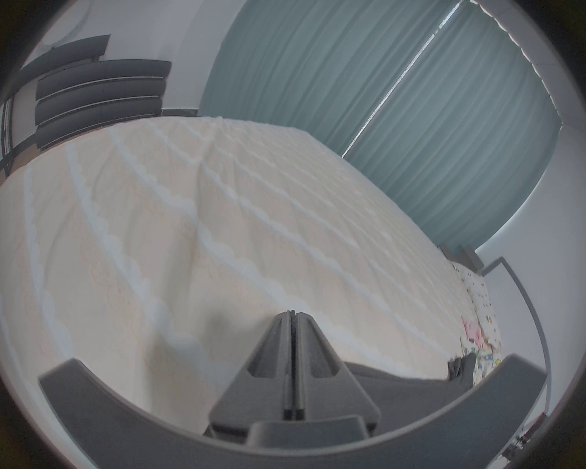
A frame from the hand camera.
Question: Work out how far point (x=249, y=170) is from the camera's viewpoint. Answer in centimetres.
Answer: From where the picture was taken, point (x=249, y=170) is about 25.5 centimetres away.

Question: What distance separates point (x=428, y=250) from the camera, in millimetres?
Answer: From where the picture was taken, point (x=428, y=250) is about 651 millimetres away.

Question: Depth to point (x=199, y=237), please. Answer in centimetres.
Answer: Along the camera's viewing axis, point (x=199, y=237) is 13.2 centimetres out.

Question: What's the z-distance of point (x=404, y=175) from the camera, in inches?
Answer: From where the picture was taken, point (x=404, y=175) is about 42.7 inches away.

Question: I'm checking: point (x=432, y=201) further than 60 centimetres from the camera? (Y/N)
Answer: Y.

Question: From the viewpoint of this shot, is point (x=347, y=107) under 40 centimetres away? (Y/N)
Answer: N.

